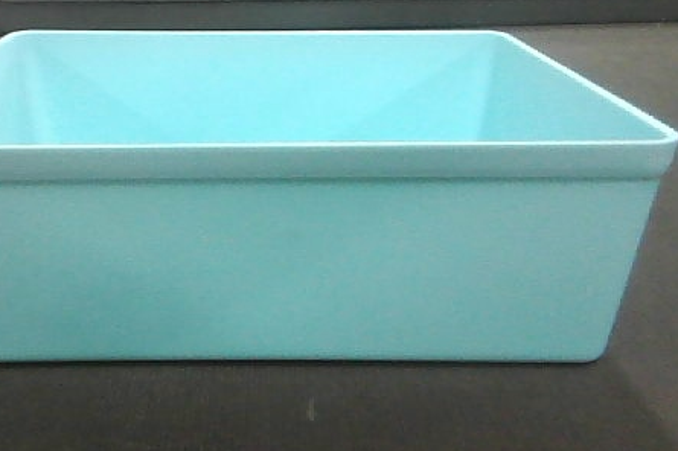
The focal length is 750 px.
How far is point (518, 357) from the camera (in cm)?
31.5
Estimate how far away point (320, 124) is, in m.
0.507
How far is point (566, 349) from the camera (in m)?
0.314
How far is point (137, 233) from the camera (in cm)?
29.4
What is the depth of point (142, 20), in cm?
108.2
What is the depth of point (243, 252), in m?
0.299
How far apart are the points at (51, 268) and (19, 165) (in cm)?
4.6
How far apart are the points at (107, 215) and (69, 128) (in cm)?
24.0
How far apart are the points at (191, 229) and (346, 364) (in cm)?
8.9
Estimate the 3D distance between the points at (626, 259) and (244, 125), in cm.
27.7
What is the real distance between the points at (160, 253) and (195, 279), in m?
0.018
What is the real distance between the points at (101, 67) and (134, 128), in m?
0.045
